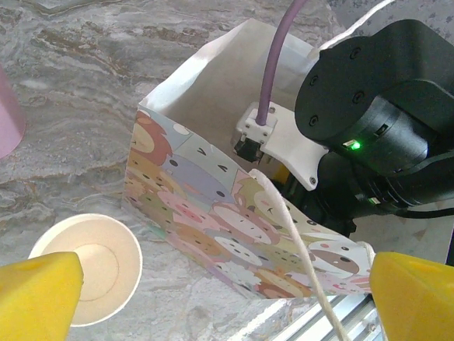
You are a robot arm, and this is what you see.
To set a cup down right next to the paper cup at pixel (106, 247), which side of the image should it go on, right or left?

left

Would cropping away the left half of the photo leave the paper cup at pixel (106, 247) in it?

no

